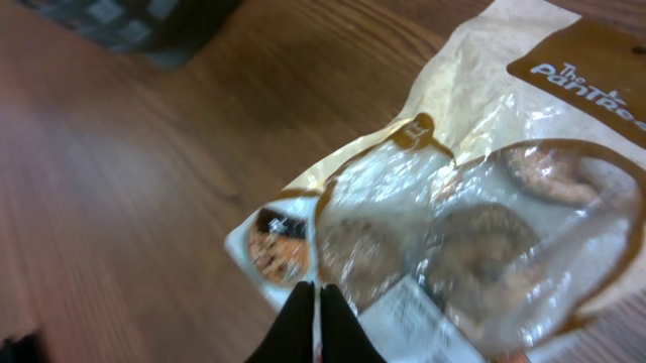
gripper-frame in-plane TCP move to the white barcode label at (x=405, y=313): 3.7 cm to the right / 4.0 cm down
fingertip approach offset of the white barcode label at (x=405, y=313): 3.3 cm
